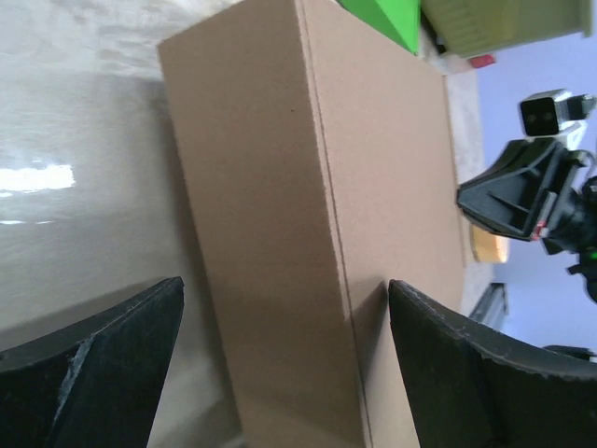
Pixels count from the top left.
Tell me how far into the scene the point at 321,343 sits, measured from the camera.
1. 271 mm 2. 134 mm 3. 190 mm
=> 2.
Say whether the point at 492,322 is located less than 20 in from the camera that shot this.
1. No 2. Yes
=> 1.
